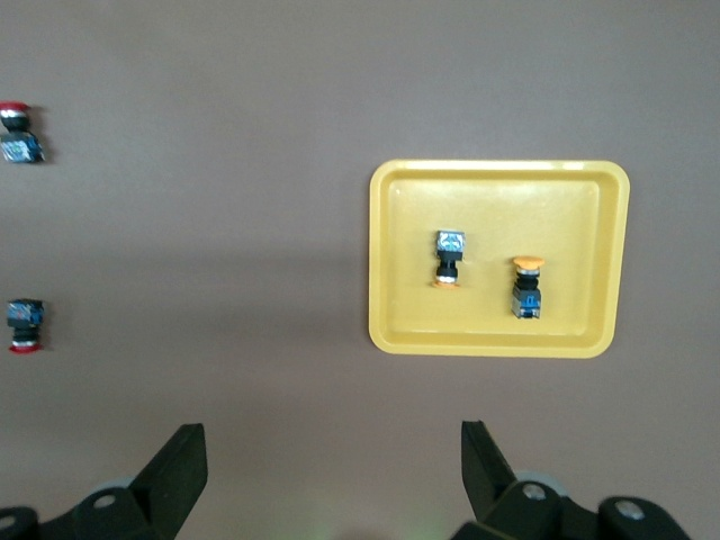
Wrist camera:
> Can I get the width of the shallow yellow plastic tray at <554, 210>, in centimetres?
33.3 centimetres
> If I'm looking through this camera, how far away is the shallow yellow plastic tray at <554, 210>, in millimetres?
591 millimetres
